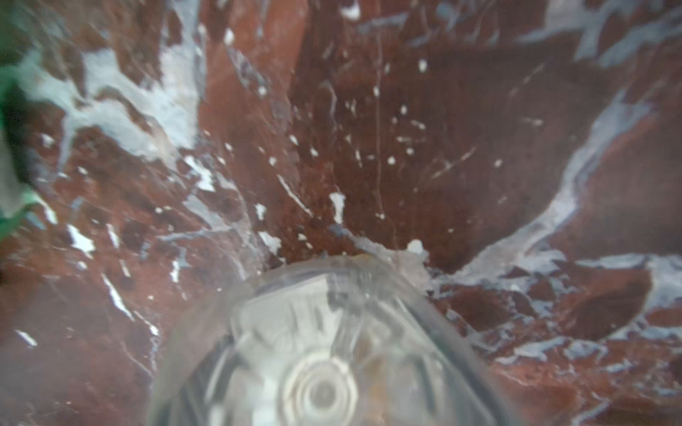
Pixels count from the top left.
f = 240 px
true distance point (588, 340) to point (114, 235) ... 18.2 cm
point (496, 262) z-depth ... 8.0 cm
point (109, 400) compared to point (192, 392), nearer ... point (192, 392)
point (432, 208) depth from viewpoint ... 7.6 cm
